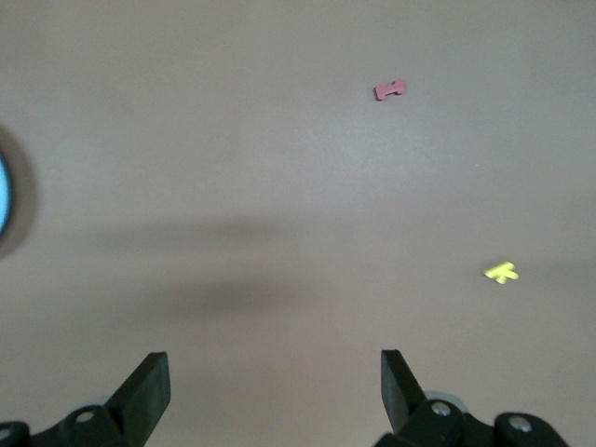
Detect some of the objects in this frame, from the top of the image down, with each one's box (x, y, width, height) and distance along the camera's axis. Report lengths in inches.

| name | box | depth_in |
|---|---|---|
| pink bone-shaped toy | [374, 79, 31, 22] | 16.1 |
| blue round object | [0, 156, 11, 78] | 16.6 |

